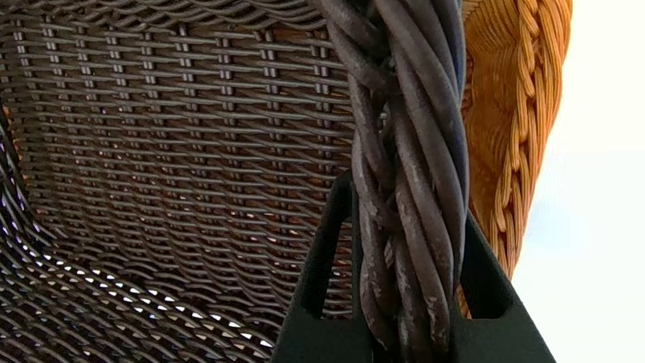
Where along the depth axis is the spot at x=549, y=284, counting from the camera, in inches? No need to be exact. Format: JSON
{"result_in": 16}
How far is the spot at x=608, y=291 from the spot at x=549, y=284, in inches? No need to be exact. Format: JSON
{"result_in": 2}
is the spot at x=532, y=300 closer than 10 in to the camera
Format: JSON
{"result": false}
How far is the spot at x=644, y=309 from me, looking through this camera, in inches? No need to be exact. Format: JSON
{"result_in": 15}
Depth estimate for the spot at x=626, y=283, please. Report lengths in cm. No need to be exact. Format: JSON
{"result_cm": 38}
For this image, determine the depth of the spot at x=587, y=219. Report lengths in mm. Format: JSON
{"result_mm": 380}
